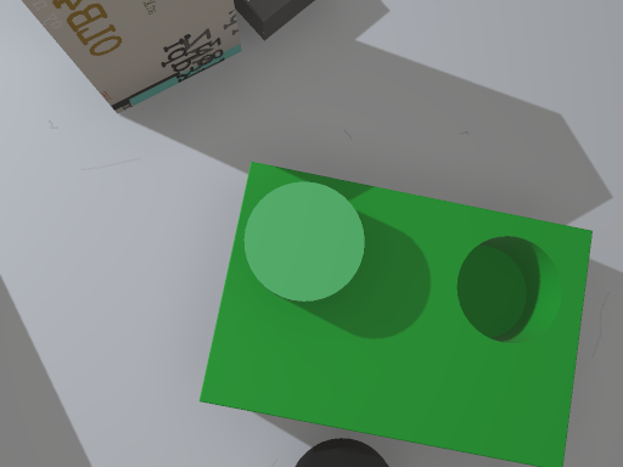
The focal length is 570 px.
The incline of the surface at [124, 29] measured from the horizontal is 90°.
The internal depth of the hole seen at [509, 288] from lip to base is 3.7 centimeters.
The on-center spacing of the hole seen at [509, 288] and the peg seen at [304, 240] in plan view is 9.5 centimeters.
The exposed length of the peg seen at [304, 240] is 1.9 centimeters.
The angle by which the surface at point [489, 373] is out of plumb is 90°.
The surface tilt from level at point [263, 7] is 1°.
